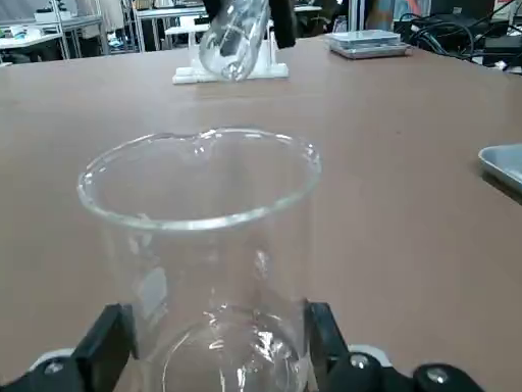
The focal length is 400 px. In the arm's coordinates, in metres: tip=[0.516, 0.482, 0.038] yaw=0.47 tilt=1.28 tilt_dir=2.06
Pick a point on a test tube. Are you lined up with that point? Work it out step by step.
Test tube: pixel (237, 23)
Spot straight below the gripper: (221, 312)
Gap right in the image ≈ 0.010 m
Gap up in the image ≈ 0.181 m
Image right, in the arm's axes = (cos(yaw), sin(yaw)) = (cos(0.47), sin(0.47)) = (0.892, 0.453)
Image up, in the arm's axes = (-sin(yaw), cos(yaw)) = (-0.453, 0.892)
Move = gap right × image right + gap up × image up = 0.010 × (0.892, 0.453) + 0.181 × (-0.453, 0.892) = (-0.073, 0.166) m
Goal = tip + move = (0.516, 0.482) + (-0.073, 0.166) = (0.443, 0.648) m
Length of the move = √((-0.073)² + 0.166²) = 0.181 m
Lined up (within 0.02 m)? 0.181 ≥ 0.02, so no
